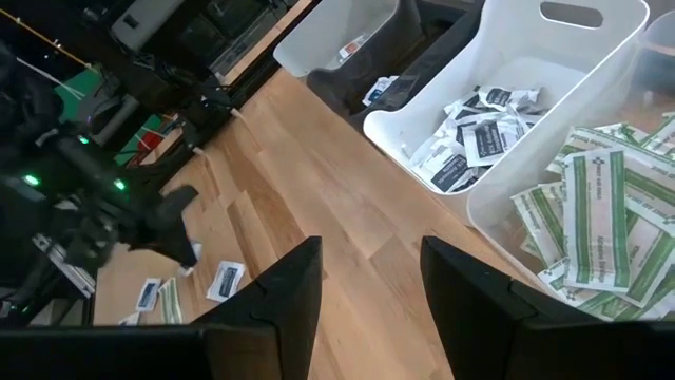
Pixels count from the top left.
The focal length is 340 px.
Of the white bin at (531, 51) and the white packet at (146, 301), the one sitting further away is the white packet.
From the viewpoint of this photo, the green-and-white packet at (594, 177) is 21.8 cm away.
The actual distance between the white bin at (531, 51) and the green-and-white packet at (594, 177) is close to 18.4 cm.
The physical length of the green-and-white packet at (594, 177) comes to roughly 8.7 cm.
